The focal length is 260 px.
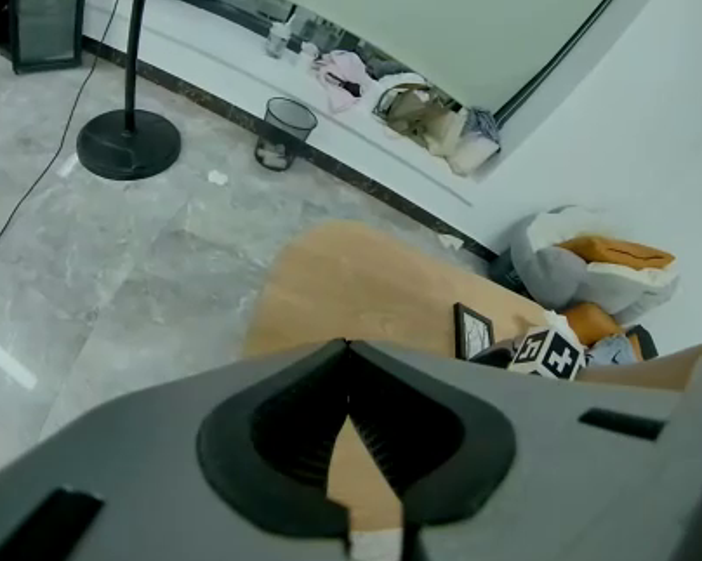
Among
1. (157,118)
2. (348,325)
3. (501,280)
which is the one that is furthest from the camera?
(501,280)

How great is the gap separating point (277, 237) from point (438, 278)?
615 mm

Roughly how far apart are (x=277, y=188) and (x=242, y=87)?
1.677ft

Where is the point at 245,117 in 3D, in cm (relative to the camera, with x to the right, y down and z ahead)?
(-51.1, -76.3, 103.4)

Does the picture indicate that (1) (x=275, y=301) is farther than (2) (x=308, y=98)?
No

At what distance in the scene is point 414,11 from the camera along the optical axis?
2.389 feet

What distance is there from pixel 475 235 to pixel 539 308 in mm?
831

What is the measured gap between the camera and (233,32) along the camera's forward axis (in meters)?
0.81

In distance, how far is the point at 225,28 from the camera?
30.94 inches

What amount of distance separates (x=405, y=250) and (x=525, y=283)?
999 mm

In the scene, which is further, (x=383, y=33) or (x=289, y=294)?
(x=383, y=33)

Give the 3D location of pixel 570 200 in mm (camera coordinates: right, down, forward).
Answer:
(1243, -379, 1189)

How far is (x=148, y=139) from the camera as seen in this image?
2.384 feet

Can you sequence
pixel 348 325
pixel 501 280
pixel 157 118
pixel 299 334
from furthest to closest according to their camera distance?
pixel 501 280, pixel 157 118, pixel 348 325, pixel 299 334

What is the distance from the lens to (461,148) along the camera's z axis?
1.09 m

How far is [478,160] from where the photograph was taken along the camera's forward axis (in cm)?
108.2

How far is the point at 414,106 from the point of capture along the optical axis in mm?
943

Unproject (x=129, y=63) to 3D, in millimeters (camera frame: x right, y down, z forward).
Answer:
(-689, -617, 464)

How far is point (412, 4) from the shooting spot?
703mm

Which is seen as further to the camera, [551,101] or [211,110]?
[211,110]

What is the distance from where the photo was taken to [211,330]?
2.252 feet

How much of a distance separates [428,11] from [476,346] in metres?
1.27

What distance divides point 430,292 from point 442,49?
1137 mm
